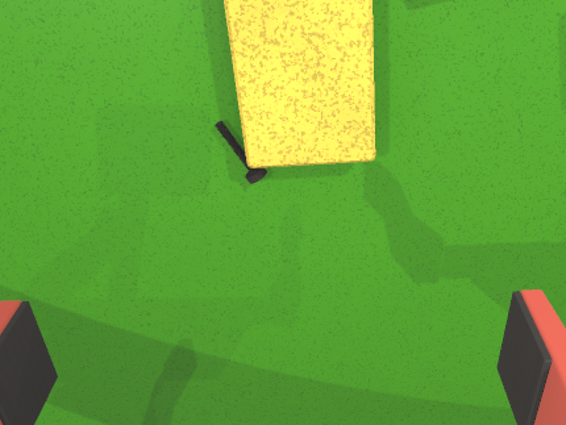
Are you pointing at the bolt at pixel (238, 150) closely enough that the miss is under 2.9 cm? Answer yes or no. no
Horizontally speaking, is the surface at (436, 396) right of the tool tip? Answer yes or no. yes
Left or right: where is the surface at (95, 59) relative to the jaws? left
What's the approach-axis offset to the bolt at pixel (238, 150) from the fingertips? 19.3 cm
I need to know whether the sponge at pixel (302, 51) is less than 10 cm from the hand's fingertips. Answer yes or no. no
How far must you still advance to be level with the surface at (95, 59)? 20.4 cm
